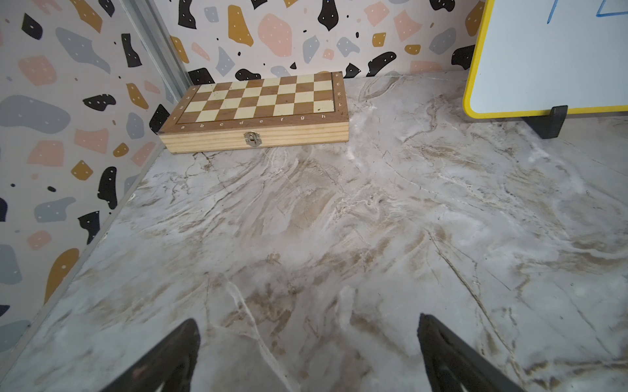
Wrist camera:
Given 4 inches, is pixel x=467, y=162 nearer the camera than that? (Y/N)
N
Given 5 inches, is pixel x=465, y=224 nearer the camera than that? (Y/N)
N
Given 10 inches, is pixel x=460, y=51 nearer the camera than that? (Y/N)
N
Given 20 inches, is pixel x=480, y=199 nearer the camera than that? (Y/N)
Y
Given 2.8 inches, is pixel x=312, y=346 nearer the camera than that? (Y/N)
N
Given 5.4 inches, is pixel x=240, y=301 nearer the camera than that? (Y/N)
N
